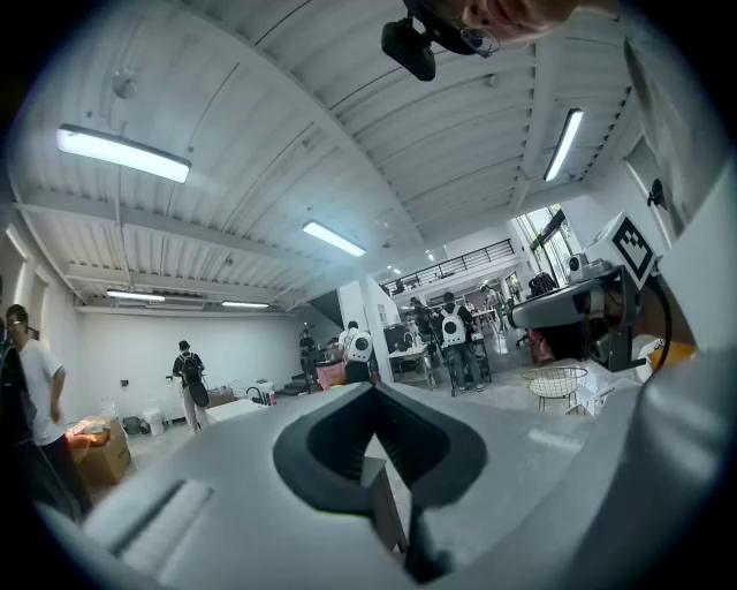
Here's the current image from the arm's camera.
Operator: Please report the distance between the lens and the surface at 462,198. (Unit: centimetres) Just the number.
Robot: 229
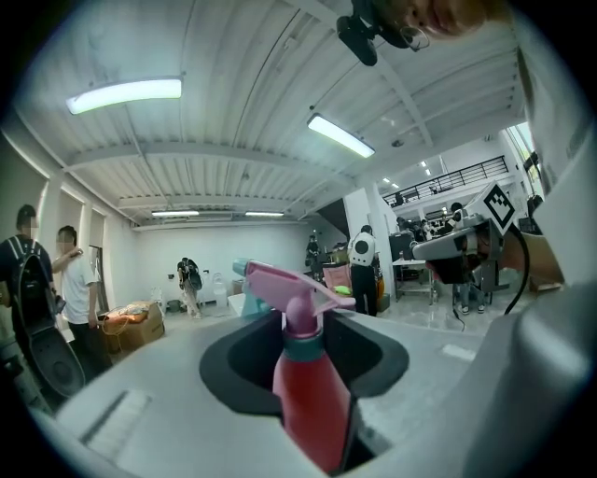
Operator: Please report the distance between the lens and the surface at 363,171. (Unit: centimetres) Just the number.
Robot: 293
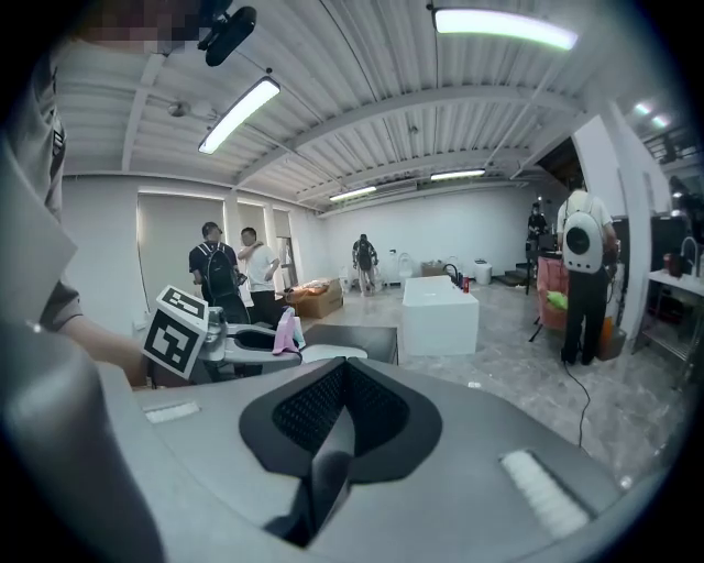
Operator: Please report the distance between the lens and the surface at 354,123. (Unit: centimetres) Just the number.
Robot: 154
